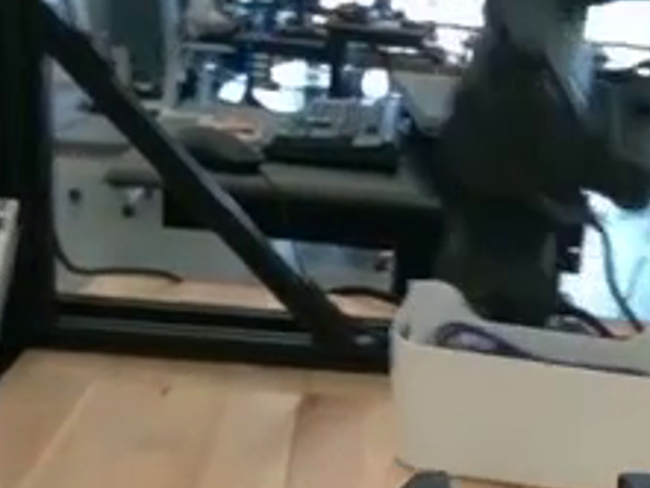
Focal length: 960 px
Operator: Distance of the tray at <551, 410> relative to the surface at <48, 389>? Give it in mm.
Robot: Roughly 325 millimeters.
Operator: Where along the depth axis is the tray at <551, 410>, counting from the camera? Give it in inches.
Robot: Roughly 20.6 inches.
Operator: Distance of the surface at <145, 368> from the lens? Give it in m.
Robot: Roughly 0.679 meters.
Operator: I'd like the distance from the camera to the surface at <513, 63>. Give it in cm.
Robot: Roughly 43.5 centimeters.
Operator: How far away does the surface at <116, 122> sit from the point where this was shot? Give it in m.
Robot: Roughly 0.673 meters.
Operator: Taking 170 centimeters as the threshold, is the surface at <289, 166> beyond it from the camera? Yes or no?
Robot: No.
